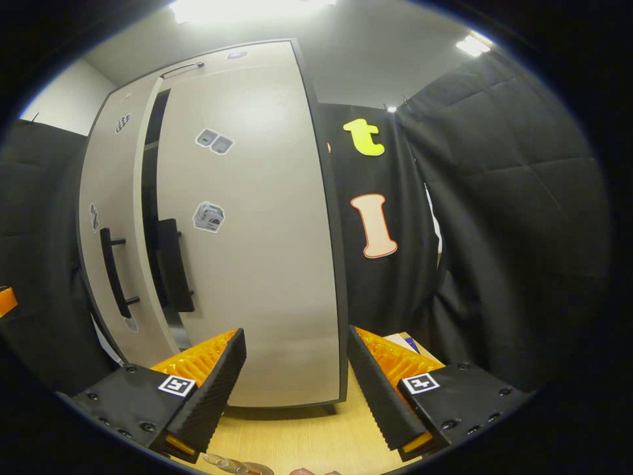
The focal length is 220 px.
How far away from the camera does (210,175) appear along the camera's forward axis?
0.804 feet

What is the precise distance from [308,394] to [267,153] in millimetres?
501

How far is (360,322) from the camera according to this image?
0.855 m

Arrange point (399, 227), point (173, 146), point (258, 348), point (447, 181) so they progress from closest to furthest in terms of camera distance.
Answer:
point (173, 146), point (258, 348), point (447, 181), point (399, 227)

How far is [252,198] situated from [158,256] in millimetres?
155

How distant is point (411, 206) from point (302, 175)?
80.6cm

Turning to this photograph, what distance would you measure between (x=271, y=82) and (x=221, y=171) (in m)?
0.205

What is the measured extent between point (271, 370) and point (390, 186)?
931mm

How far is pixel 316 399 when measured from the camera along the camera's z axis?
324 mm

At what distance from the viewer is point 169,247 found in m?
0.211

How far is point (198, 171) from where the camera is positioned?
0.240 metres

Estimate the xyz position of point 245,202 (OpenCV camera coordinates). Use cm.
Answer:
(-9.3, -5.2, 26.3)

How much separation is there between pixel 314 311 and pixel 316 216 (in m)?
0.159

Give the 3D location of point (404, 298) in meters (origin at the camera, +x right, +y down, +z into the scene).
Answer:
(0.425, 0.323, 0.905)

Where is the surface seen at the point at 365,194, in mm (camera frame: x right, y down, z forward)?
(218, -211, 893)

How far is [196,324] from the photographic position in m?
0.253

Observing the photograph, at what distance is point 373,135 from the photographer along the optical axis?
37.96 inches

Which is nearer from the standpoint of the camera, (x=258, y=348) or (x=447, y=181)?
(x=258, y=348)

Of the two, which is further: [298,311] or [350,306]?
[350,306]

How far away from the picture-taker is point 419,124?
809 millimetres

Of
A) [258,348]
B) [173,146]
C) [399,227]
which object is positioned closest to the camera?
[173,146]

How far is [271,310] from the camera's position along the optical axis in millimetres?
284

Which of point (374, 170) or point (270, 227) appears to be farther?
point (374, 170)
